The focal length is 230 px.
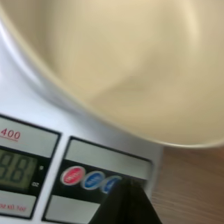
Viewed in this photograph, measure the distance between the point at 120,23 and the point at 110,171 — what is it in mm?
103

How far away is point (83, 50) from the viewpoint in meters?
0.145

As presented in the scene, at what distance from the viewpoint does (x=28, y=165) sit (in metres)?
0.140

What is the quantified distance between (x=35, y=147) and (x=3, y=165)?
1.9 centimetres

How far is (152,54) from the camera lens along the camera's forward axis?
16.0 centimetres

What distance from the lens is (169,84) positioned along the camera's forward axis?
0.513 ft

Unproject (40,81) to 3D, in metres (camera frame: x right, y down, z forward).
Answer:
(-0.042, -0.018, 0.137)

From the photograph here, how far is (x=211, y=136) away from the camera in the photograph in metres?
0.098

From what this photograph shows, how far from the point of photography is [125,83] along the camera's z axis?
0.150 m

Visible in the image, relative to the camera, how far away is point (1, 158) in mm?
135

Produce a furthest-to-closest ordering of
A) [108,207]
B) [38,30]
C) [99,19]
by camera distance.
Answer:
[99,19], [38,30], [108,207]

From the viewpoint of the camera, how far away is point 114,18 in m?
0.155

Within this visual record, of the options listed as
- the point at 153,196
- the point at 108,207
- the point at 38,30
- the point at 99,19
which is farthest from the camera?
the point at 153,196

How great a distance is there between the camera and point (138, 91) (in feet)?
0.490

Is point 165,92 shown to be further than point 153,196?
No

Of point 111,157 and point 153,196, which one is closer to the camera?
point 111,157

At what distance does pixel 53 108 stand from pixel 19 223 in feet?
0.234

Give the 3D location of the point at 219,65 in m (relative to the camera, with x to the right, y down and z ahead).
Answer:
(0.073, -0.032, 0.148)

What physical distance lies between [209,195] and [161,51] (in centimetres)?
15.4

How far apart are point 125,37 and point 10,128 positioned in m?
0.094

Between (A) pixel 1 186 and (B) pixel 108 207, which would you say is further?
(A) pixel 1 186

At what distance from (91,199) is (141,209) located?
0.094m

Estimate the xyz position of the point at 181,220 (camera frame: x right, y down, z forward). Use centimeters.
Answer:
(6.5, 10.1, 20.3)
